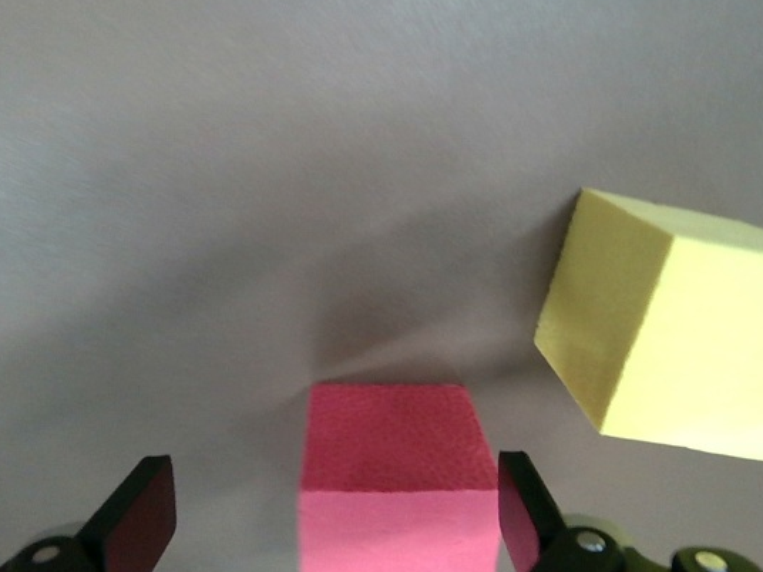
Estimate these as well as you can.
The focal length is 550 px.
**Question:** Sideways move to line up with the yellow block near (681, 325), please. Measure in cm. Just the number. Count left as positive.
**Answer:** -9.2

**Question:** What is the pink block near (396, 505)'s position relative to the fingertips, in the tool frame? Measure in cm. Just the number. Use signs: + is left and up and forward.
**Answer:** (-1.7, -1.1, -0.4)

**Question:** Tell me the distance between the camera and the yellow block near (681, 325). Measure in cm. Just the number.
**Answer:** 14.5

